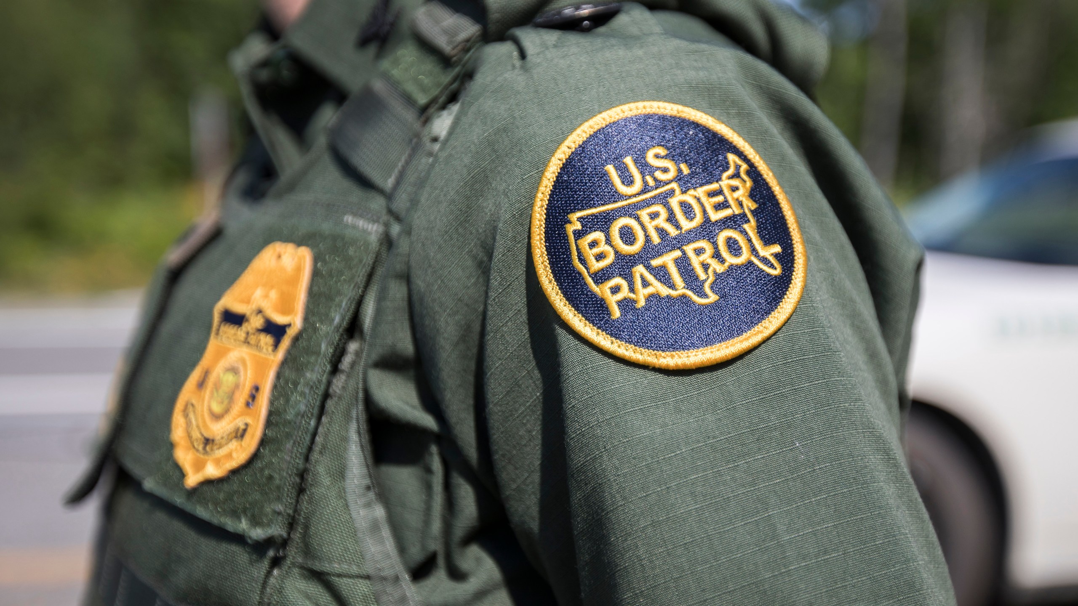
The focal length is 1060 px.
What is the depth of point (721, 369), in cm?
34.9
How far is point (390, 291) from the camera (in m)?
0.406
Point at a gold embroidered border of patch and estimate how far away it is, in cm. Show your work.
Location: (635, 349)
Edges: (562, 142), (756, 345)
Apparent size = sqrt((756 - 562)^2 + (345 - 142)^2) = 281 px
Actual size: about 9.4 cm
Depth = focal length * actual size / apparent size = 1060 * 9.4 / 281 = 35.5 cm
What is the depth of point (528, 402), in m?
0.372
